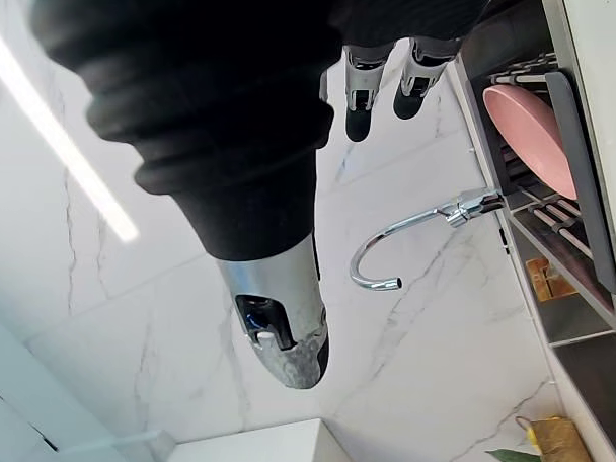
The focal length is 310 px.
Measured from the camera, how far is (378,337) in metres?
0.787

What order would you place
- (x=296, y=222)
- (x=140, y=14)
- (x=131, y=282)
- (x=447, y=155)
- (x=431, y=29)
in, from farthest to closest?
(x=131, y=282), (x=447, y=155), (x=431, y=29), (x=296, y=222), (x=140, y=14)

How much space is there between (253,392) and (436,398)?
538 millimetres

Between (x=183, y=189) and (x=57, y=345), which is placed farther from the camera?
(x=57, y=345)

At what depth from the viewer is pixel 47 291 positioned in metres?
0.952

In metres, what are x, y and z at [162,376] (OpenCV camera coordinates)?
(-0.497, 0.497, 1.001)

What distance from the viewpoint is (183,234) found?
78.8cm

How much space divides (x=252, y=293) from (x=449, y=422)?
1.025m

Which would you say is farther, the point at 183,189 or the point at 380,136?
the point at 380,136

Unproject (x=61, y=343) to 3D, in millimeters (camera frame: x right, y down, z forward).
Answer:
(-882, 404, 1035)

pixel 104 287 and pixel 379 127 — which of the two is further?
pixel 104 287

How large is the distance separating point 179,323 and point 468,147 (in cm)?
87.2

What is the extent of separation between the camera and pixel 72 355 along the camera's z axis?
1047 mm

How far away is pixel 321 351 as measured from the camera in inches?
3.12

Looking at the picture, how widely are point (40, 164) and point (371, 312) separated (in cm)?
96.4

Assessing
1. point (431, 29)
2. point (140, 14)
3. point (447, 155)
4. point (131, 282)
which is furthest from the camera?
point (131, 282)

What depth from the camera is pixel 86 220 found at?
2.735ft

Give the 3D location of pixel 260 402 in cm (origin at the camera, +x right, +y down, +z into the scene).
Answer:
(-15.3, 55.7, 96.0)

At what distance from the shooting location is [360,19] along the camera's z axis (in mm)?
65

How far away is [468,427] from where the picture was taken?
2.741 ft

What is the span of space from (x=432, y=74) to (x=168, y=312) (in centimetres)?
93.5

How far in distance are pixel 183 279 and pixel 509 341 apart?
83.9 cm

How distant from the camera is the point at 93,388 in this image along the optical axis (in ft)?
3.611
